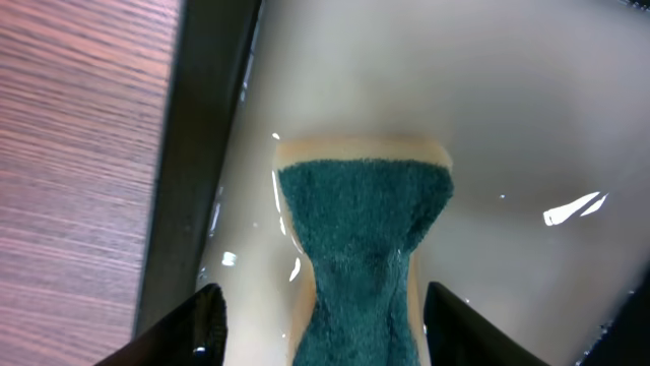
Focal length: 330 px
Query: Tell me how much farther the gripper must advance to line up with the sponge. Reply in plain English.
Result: The axial distance from the jaws to the sponge is 1.3 cm.
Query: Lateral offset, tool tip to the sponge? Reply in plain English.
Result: Centering the tool tip on the sponge calls for a sideways translation of 1.3 cm right.
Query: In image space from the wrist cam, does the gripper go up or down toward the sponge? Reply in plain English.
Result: In the camera picture, the jaws need to travel toward the sponge by going up.
